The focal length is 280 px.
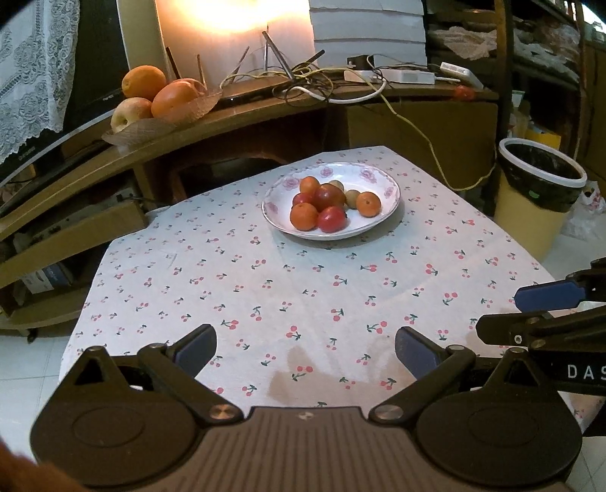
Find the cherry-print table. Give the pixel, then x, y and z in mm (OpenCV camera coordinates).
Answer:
[264, 287], at (-43, 27, 303)

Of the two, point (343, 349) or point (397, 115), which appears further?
point (397, 115)

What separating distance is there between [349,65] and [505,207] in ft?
1.837

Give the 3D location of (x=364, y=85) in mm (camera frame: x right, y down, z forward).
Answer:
(136, -403, 541)

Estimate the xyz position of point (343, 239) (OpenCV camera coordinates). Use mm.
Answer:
(46, -28, 336)

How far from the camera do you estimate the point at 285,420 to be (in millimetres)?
58

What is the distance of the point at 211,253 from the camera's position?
359mm

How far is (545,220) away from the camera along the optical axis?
1.552ft

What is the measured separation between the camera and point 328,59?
2.158ft

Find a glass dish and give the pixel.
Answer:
(159, 125)

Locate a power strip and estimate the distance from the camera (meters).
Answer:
(405,76), 0.544 meters

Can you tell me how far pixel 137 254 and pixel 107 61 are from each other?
1.604ft

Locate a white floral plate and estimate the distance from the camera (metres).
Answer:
(383, 177), 0.374 metres

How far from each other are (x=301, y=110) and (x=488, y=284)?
1.364 ft

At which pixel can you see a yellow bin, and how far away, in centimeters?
(530, 211), 49.1 centimeters

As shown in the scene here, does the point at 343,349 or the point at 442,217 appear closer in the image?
the point at 343,349

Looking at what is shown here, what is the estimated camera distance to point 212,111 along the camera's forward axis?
491 mm

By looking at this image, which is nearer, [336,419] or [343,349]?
[336,419]

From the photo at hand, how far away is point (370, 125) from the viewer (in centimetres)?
50.3

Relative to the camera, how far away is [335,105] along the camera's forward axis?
463mm

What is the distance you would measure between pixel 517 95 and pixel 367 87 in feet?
2.307

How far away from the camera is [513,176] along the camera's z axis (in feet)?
1.626
